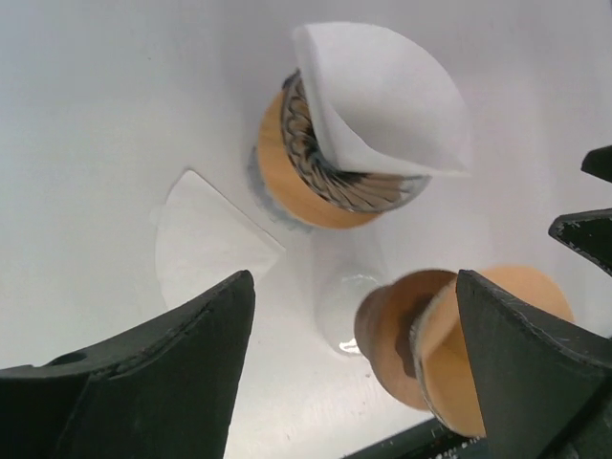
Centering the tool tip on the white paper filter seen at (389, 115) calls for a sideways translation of 2.3 centimetres to the right.
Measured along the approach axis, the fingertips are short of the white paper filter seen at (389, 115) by 15.9 centimetres.
